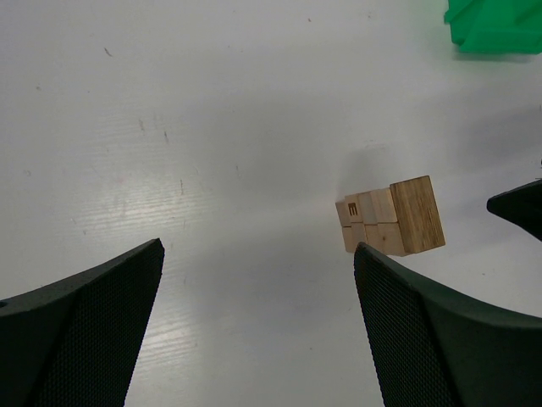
I need to move sideways to line up with the green plastic bin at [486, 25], and the move is 262 millimeters right.
The separation between the fingertips and the small block at [381, 197] measures 176 millimeters.
Counting only the direction the gripper points, the green plastic bin is ahead of the jaw tips by 340 millimeters.
